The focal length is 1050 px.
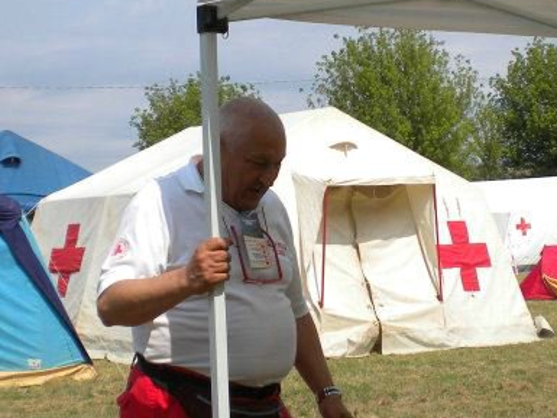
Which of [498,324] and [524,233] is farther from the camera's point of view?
[524,233]

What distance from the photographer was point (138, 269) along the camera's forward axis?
8.89 ft

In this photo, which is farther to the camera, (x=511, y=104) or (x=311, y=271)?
(x=511, y=104)

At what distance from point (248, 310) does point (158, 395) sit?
0.32 metres

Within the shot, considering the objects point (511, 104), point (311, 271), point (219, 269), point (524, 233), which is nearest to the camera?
point (219, 269)

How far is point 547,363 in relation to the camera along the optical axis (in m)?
10.4

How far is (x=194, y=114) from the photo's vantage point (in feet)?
159

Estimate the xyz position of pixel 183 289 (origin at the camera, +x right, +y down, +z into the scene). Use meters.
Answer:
(-0.23, 0.20, 2.55)

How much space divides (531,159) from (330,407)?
4434cm

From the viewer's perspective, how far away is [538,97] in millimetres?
44439

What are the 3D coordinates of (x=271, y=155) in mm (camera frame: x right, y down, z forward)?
(-18, -146, 2836)

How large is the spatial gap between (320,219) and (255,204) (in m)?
8.30

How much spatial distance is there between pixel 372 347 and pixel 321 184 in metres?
1.95

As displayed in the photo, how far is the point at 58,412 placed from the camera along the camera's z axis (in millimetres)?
8708

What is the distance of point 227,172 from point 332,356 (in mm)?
8387

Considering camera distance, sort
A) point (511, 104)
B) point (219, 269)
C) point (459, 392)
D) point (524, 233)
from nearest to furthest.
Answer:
1. point (219, 269)
2. point (459, 392)
3. point (524, 233)
4. point (511, 104)

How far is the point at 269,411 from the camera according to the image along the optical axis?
290cm

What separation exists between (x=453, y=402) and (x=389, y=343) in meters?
3.03

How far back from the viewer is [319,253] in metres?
11.3

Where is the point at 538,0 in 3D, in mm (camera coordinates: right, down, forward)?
(915, -732, 3628)

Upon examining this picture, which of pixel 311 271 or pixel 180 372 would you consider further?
pixel 311 271

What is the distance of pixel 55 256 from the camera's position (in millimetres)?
13173

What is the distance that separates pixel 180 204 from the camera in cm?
284
